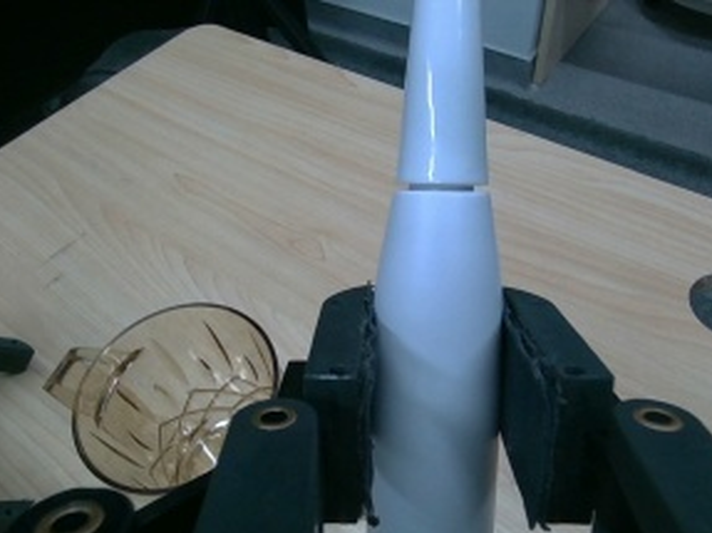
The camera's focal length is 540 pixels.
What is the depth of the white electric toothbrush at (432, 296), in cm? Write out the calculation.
Actual span: about 2.1 cm
Opposite edges: (375, 295), (499, 299)
Span in pixels = sqrt((499 - 375)^2 + (299 - 295)^2) = 124 px
Distance from the camera = focal length * actual span / span in pixels = 540 * 2.1 / 124 = 9.1 cm
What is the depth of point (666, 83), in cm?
135.7
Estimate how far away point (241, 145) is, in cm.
43.6
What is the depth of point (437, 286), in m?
0.086
